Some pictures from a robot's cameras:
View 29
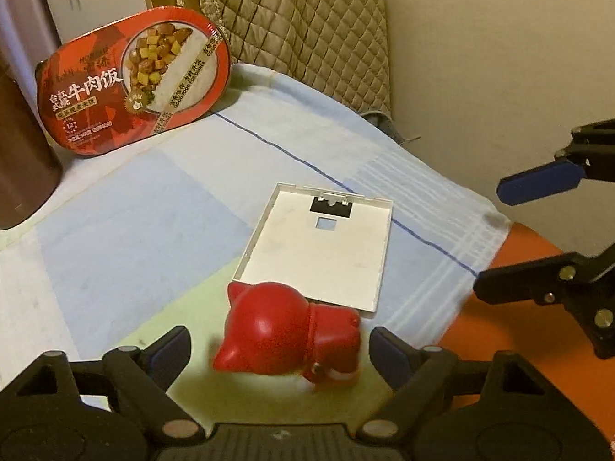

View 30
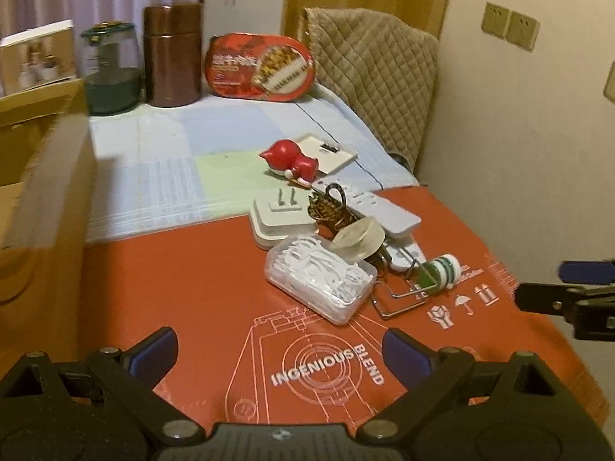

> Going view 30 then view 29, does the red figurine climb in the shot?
no
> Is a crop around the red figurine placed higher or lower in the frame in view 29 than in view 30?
lower
